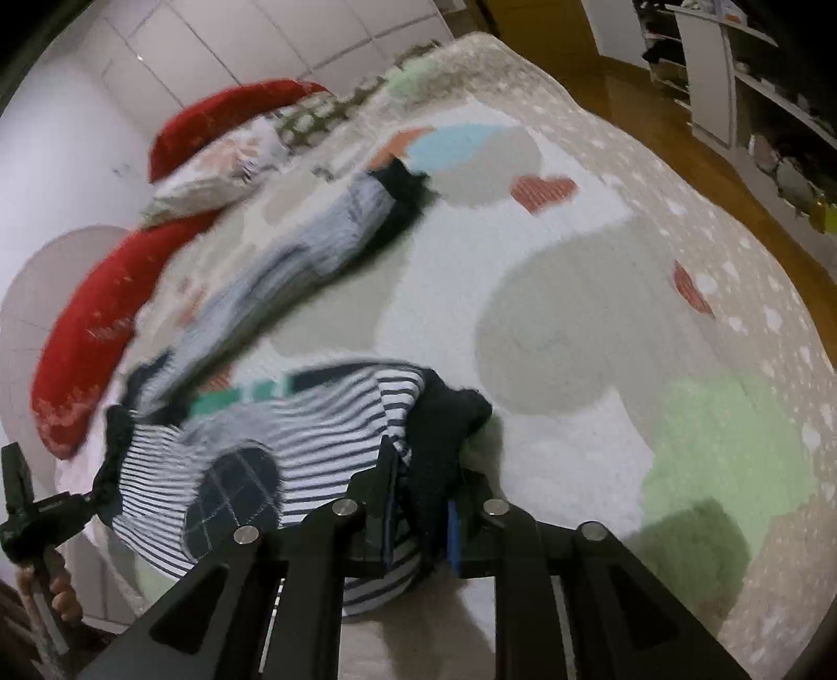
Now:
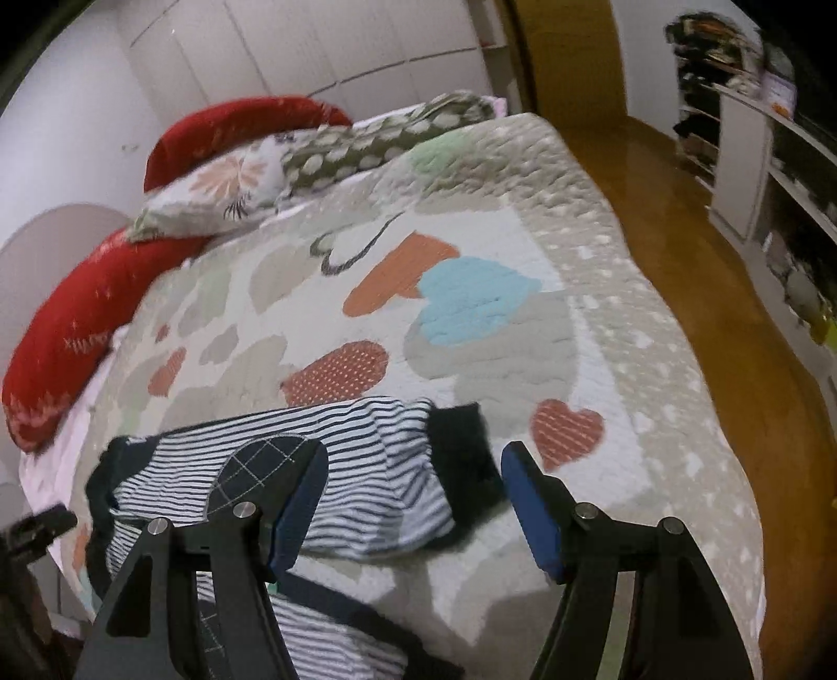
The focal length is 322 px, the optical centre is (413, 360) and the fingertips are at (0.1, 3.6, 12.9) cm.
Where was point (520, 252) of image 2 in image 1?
[486, 117]
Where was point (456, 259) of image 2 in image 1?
[435, 132]
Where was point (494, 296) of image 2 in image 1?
[466, 139]
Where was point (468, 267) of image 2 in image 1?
[445, 132]
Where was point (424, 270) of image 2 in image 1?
[410, 146]
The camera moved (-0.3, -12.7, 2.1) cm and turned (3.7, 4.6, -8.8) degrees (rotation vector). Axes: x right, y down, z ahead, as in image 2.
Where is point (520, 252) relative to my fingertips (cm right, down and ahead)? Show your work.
In image 1: (486, 117)
Lens distortion: too large to triangulate
Depth by eye ≈ 25.6 cm
Right of the camera ≈ 9.2 cm
Down from the camera ≈ -9.3 cm
Offset = (right, down, depth) - fingertips = (9.2, -9.3, 25.6) - (0.1, 3.6, 12.9) = (9.1, -12.9, 12.7) cm
Is that point where the fingertips would close? no
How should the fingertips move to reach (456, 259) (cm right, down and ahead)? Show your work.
In image 1: (435, 132)
Lens distortion: too large to triangulate
Depth by eye ≈ 26.8 cm
Right of the camera ≈ 3.8 cm
Down from the camera ≈ -8.8 cm
Offset = (right, down, depth) - fingertips = (3.8, -8.8, 26.8) - (0.1, 3.6, 12.9) = (3.7, -12.4, 13.9) cm
Is that point where the fingertips would close? no
